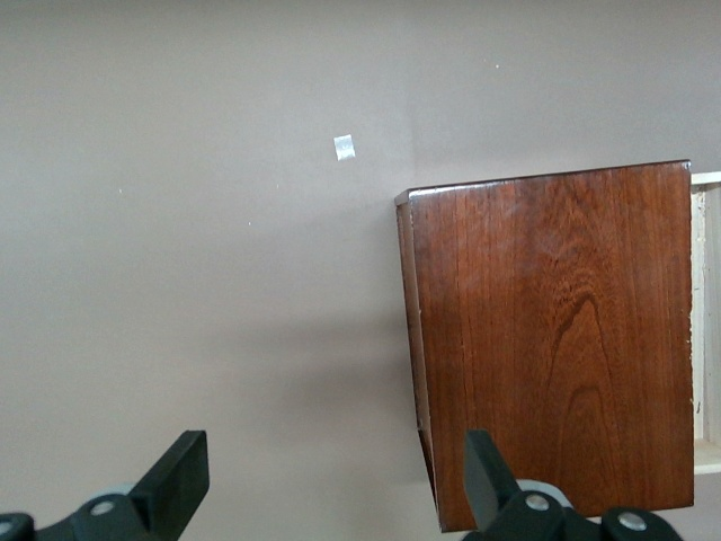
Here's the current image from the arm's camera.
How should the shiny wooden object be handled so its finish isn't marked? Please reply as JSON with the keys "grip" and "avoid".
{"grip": "hold it gently but firmly by its edges with soft padding", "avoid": "scraping hard jaws across the polished face"}

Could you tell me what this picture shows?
A glossy reddish-brown wooden box-like object with a pale part at its right sits against a plain grey surface with a small silvery square on it, and two black gripper jaws reach in from the bottom.

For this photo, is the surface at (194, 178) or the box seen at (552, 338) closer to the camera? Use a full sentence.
Of the surface at (194, 178) and the box seen at (552, 338), the camera is closer to the box seen at (552, 338).

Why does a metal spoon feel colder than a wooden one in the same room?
Metal conducts heat away from your hand faster than wood does.

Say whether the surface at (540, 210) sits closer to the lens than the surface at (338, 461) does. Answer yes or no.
yes

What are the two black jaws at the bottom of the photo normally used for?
They are normally used for gripping and holding objects.

